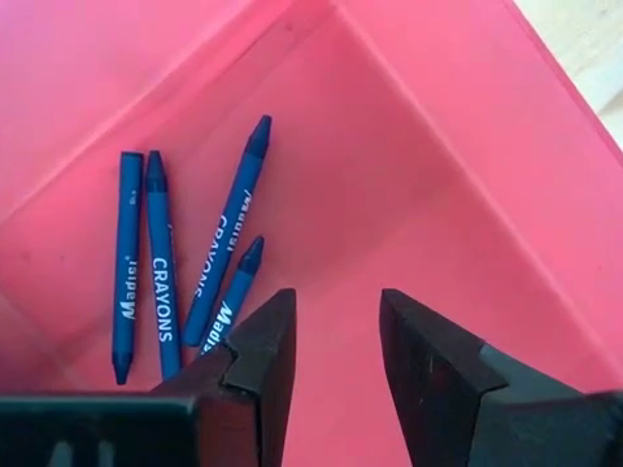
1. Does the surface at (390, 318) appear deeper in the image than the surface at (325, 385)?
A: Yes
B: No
B
